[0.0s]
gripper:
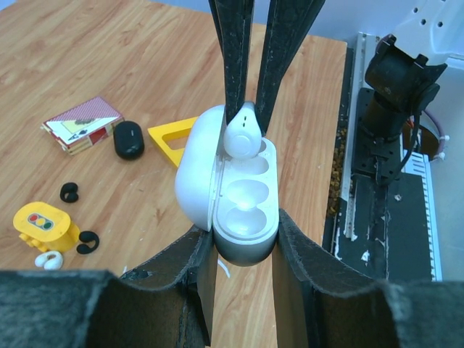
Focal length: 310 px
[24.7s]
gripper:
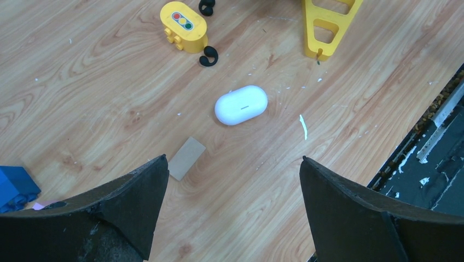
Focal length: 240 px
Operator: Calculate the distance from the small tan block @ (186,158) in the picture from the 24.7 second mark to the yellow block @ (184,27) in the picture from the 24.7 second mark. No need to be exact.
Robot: 16 centimetres
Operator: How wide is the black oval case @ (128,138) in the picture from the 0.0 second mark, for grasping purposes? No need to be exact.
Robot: 4 centimetres
